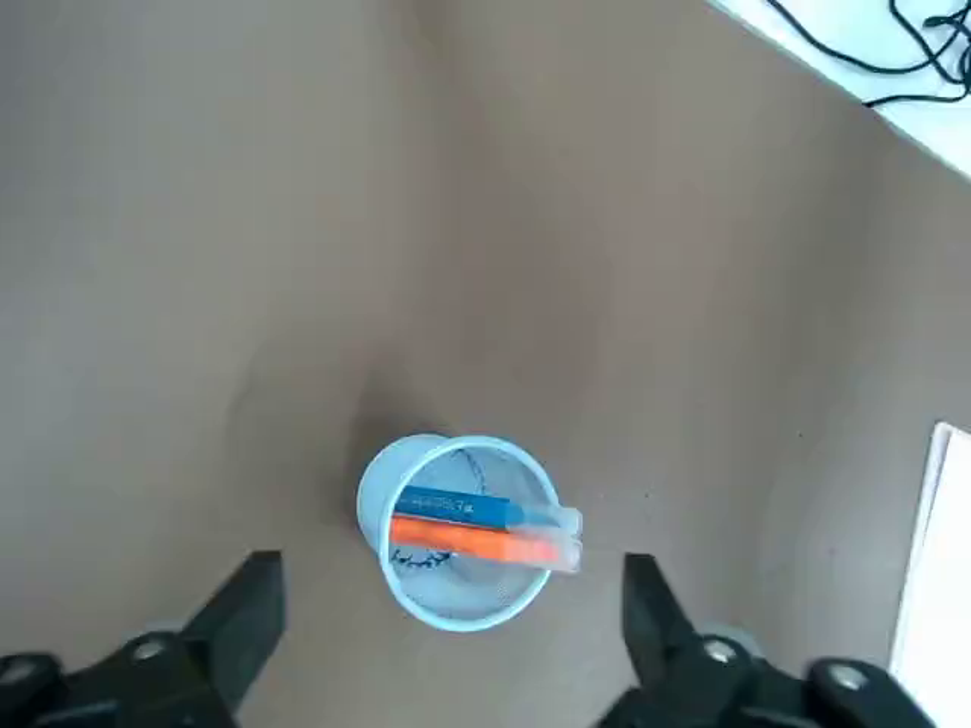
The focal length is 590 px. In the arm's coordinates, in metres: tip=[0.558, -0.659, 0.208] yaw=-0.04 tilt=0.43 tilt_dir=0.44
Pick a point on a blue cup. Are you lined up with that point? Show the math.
Blue cup: pixel (381, 499)
Where the gripper would land: (377, 502)
Offset right in the picture ≈ 0.005 m
Offset up in the picture ≈ -0.001 m
Picture right, in the arm's axes = (cos(yaw), sin(yaw)) = (cos(-0.04), sin(-0.04)) = (0.999, -0.040)
Picture up, in the arm's axes = (-sin(yaw), cos(yaw)) = (0.040, 0.999)
Move = offset right × picture right + offset up × picture up = 0.005 × (0.999, -0.040) + (-0.001) × (0.040, 0.999) = (0.005, -0.001) m
Target = tip + move = (0.558, -0.659) + (0.005, -0.001) = (0.563, -0.660) m
Length of the move = √(0.005² + (-0.001)²) = 0.005 m
Lined up (within 0.02 m)? 0.005 < 0.02, so yes
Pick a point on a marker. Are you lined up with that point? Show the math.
Marker: pixel (455, 505)
Where the gripper would land: (377, 502)
Offset right in the picture ≈ 0.042 m
Offset up in the picture ≈ -0.006 m
Picture right, in the arm's axes = (cos(yaw), sin(yaw)) = (cos(-0.04), sin(-0.04)) = (0.999, -0.040)
Picture up, in the arm's axes = (-sin(yaw), cos(yaw)) = (0.040, 0.999)
Move = offset right × picture right + offset up × picture up = 0.042 × (0.999, -0.040) + (-0.006) × (0.040, 0.999) = (0.042, -0.008) m
Target = tip + move = (0.558, -0.659) + (0.042, -0.008) = (0.600, -0.667) m
Length of the move = √(0.042² + (-0.008)²) = 0.043 m
Lined up (within 0.02 m)? 0.043 ≥ 0.02, so no
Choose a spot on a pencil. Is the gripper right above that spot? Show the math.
Pencil: pixel (472, 542)
Where the gripper would land: (377, 502)
Offset right in the picture ≈ 0.044 m
Offset up in the picture ≈ -0.020 m
Picture right, in the arm's axes = (cos(yaw), sin(yaw)) = (cos(-0.04), sin(-0.04)) = (0.999, -0.040)
Picture up, in the arm's axes = (-sin(yaw), cos(yaw)) = (0.040, 0.999)
Move = offset right × picture right + offset up × picture up = 0.044 × (0.999, -0.040) + (-0.020) × (0.040, 0.999) = (0.043, -0.022) m
Target = tip + move = (0.558, -0.659) + (0.043, -0.022) = (0.601, -0.681) m
Length of the move = √(0.043² + (-0.022)²) = 0.048 m
Lined up (within 0.02 m)? 0.048 ≥ 0.02, so no
